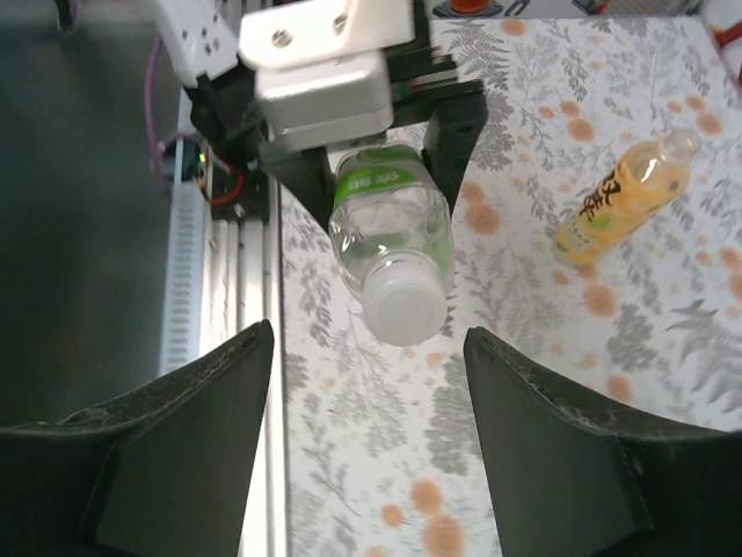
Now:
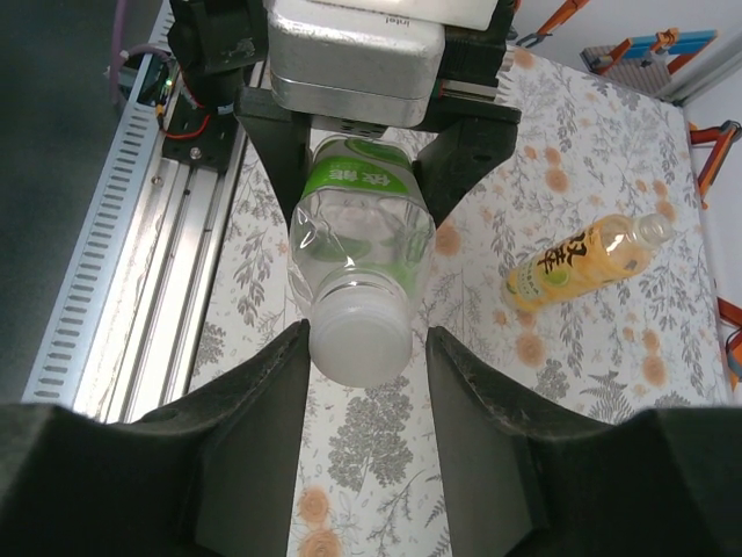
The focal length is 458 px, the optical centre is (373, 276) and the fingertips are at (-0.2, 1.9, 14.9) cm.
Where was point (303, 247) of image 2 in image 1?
[344, 250]
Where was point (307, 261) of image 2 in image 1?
[352, 261]
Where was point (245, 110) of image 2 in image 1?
[266, 161]
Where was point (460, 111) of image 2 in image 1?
[433, 99]
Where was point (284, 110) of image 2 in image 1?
[291, 153]
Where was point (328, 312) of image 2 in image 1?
[372, 291]
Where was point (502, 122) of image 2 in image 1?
[469, 94]
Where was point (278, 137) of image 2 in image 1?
[299, 172]
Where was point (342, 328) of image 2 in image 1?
[385, 300]
